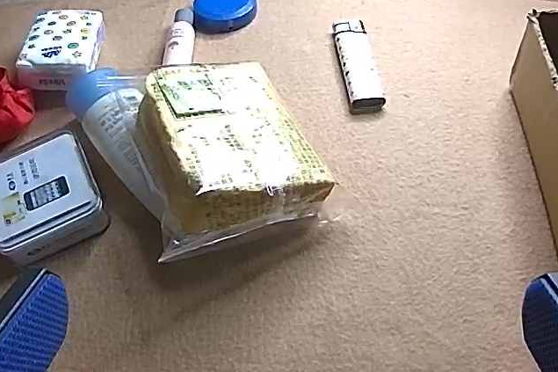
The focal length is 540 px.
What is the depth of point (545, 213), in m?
0.297
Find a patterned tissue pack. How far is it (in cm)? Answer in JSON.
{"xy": [60, 48], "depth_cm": 35.5}
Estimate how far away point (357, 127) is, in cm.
34.5
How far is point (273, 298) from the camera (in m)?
0.272
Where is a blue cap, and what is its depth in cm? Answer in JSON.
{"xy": [92, 89], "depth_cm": 33.4}
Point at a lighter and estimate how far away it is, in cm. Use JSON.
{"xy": [358, 76], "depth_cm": 36.3}
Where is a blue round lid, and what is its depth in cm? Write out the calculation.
Location: (227, 9)
Endpoints: (191, 10), (256, 6)
Span in the image = √((256 − 191)² + (10 − 6)²) = 65 px
Real span ≈ 5.1 cm
Depth = focal length × real span ÷ span in the image = 540 × 5.1 ÷ 65 = 42.4 cm
